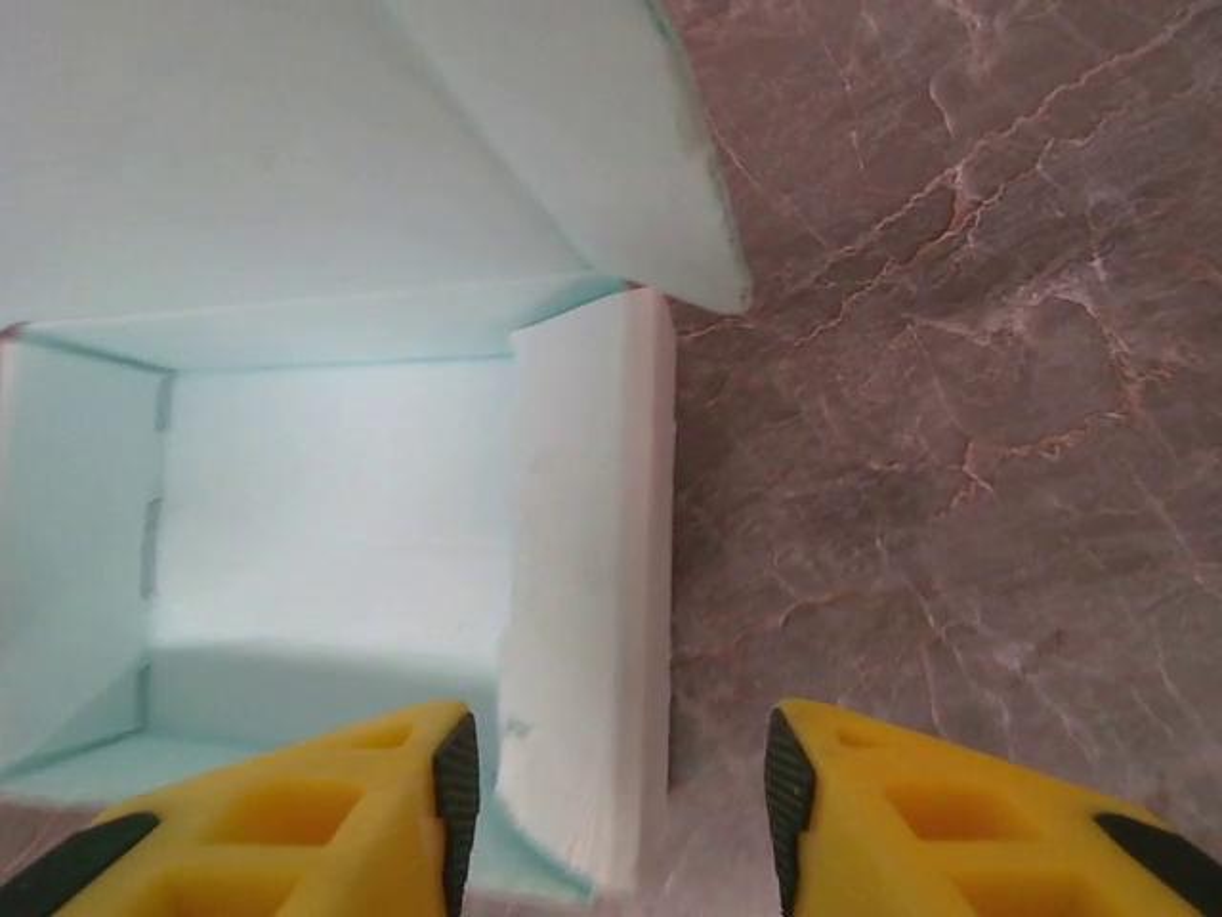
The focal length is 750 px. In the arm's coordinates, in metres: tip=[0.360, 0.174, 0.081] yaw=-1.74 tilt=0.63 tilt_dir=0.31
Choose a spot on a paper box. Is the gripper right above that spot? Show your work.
Paper box: at (337, 373)
Where the gripper would land: (726, 647)
Offset right in the picture ≈ -0.101 m
Offset up in the picture ≈ 0.066 m
Picture right, in the arm's axes = (cos(yaw), sin(yaw)) = (cos(-1.74), sin(-1.74)) = (-0.168, -0.986)
Picture up, in the arm's axes = (-sin(yaw), cos(yaw)) = (0.986, -0.168)
Move = offset right × picture right + offset up × picture up = -0.101 × (-0.168, -0.986) + 0.066 × (0.986, -0.168) = (0.082, 0.088) m
New position = tip + move = (0.360, 0.174) + (0.082, 0.088) = (0.442, 0.262) m
Length of the move = √(0.082² + 0.088²) = 0.120 m
Lined up (within 0.02 m)? 0.120 ≥ 0.02, so no
